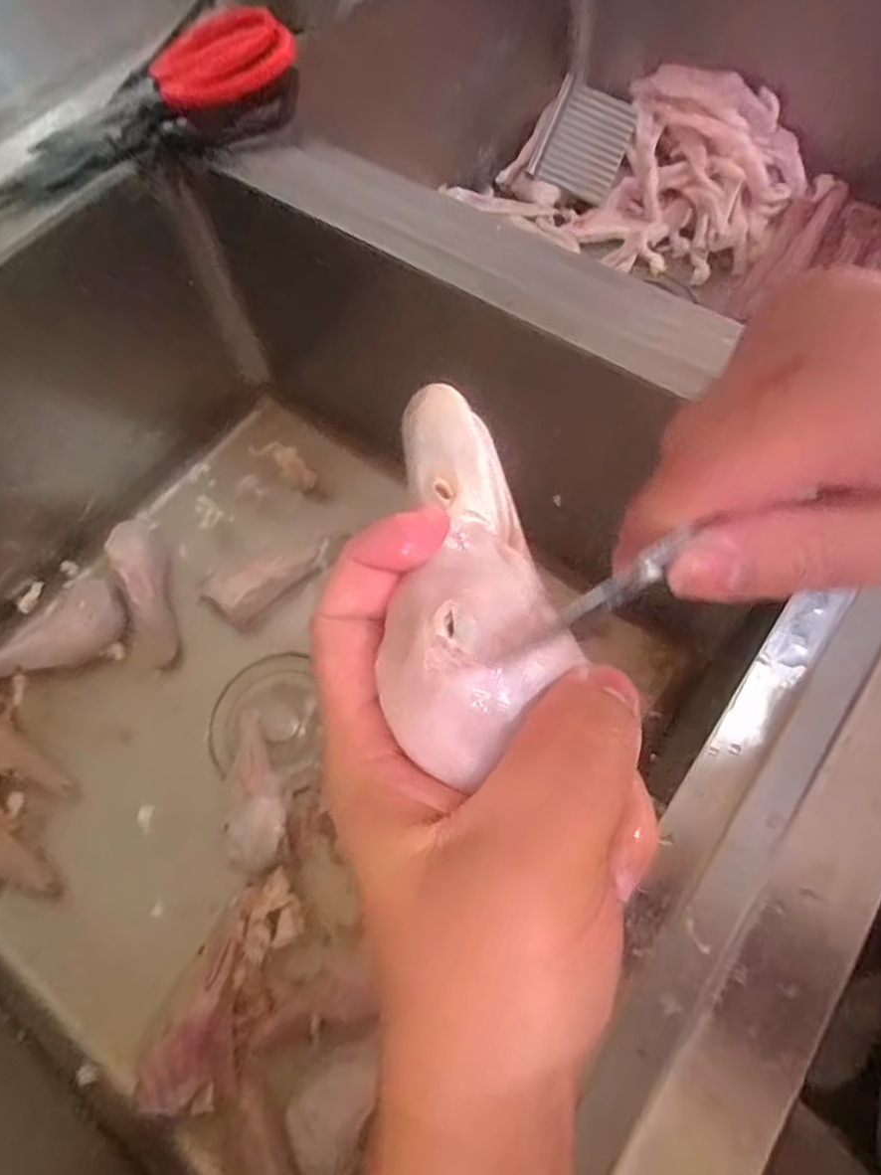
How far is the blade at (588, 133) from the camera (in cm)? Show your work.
Endpoints: (607, 94), (563, 191)
True span ≈ 12.1 cm
Span in pixels = √((607 − 563)² + (191 − 94)²) = 107 px
Focal length ≈ 670 px
Depth = focal length × true span ÷ span in pixels = 670 × 12.1 ÷ 107 = 75.8 cm
